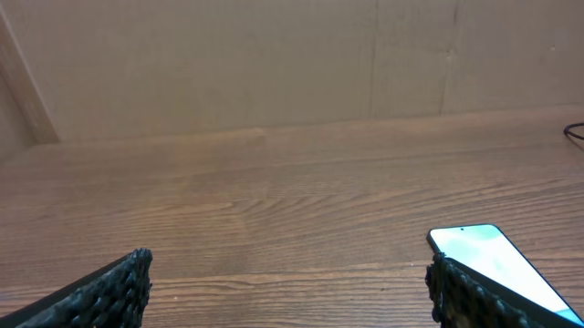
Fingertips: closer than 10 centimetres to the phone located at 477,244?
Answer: no
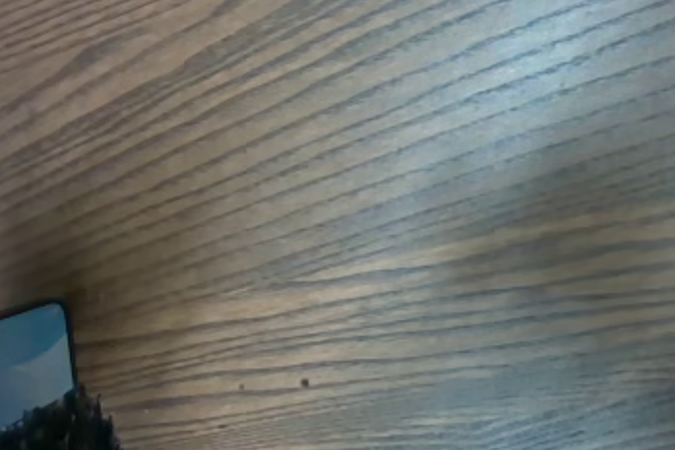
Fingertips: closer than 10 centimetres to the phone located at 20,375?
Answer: no
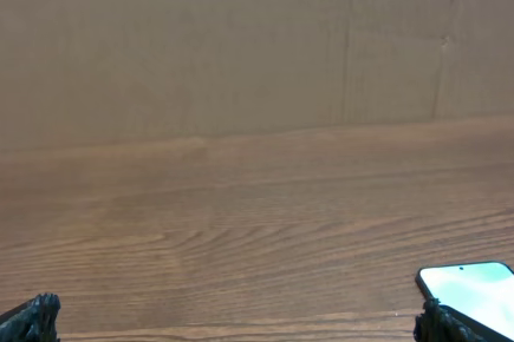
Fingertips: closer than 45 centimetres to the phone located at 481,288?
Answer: yes
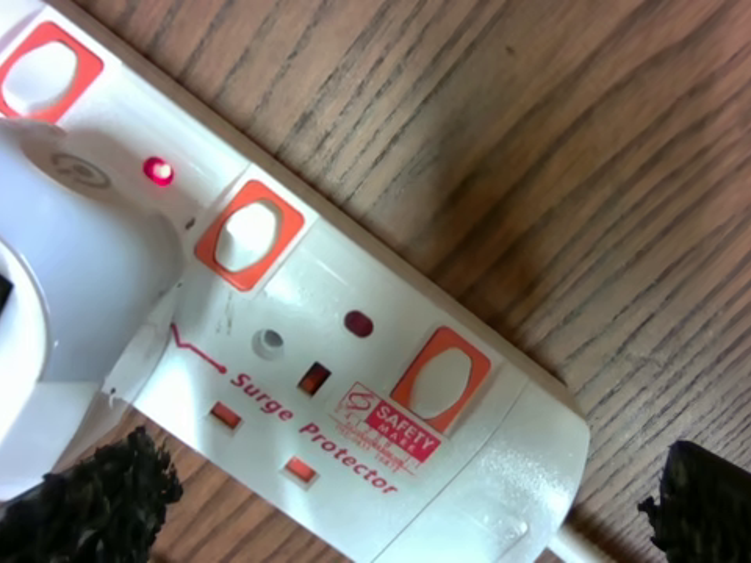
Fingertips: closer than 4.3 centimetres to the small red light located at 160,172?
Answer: no
